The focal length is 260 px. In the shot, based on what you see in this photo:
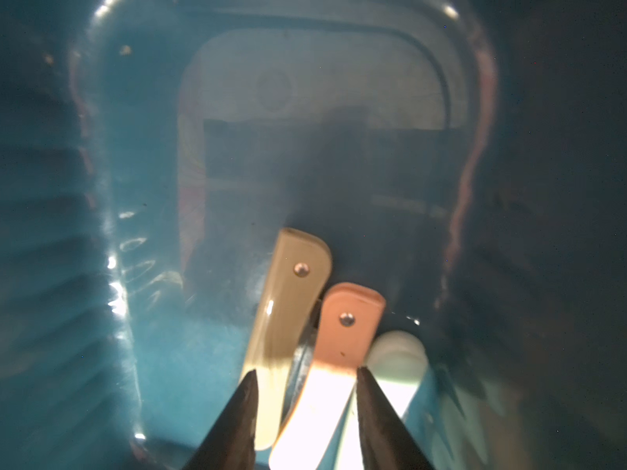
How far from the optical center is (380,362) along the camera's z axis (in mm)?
102

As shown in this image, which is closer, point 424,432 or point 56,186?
point 56,186

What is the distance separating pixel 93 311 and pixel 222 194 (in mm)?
75

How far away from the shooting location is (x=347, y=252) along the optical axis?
0.336 feet

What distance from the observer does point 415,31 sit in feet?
0.263

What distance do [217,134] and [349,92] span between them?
4.9 cm

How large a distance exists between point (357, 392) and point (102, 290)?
11.3 cm

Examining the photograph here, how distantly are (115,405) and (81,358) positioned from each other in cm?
3.7

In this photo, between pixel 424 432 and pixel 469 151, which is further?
pixel 424 432

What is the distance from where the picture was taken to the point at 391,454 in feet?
0.211

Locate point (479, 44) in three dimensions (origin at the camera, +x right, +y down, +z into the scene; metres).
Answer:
(0.050, -0.053, 0.079)

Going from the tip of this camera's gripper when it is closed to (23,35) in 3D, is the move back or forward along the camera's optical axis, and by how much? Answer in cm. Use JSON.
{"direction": "back", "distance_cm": 1.8}

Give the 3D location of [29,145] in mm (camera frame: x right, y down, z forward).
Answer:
(-90, -27, 83)

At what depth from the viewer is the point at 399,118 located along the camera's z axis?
0.286 ft

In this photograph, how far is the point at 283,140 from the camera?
3.69 inches

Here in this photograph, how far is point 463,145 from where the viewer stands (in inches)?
3.44

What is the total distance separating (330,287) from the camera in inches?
4.11

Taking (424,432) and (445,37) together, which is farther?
(424,432)

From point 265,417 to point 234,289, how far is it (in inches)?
2.01

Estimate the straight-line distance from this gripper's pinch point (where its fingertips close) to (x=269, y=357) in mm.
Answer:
21

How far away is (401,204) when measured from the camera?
95mm

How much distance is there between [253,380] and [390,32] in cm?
11.1

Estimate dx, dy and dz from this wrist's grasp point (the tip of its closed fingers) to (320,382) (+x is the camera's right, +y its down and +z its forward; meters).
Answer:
(0.003, 0.004, 0.010)

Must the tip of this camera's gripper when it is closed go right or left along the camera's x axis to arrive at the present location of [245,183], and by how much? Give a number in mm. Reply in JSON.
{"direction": "left", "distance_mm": 26}

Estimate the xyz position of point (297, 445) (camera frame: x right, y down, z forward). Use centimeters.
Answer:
(-0.7, 8.6, 11.6)
